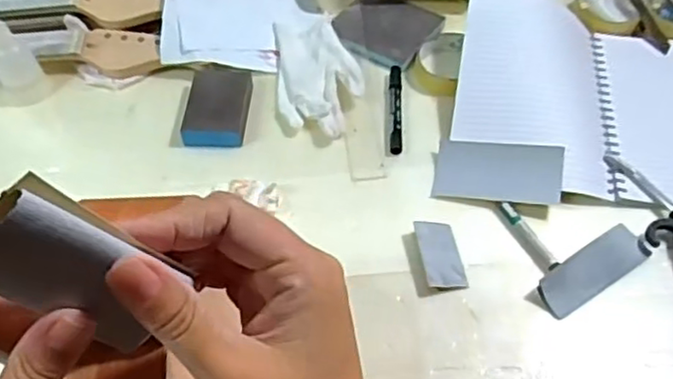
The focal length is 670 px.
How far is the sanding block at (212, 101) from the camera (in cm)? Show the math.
Endpoints: (215, 65), (215, 148)
True size ~ 9.6 cm
Size in the image = 148 - 65 = 83 px
Distance from the camera = focal length * true size / size in the image = 670 * 9.6 / 83 = 77.5 cm
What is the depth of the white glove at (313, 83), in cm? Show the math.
Endpoints: (324, 15), (324, 135)
True size ~ 14.3 cm
Size in the image = 135 - 15 = 120 px
Distance from the camera = focal length * true size / size in the image = 670 * 14.3 / 120 = 79.8 cm
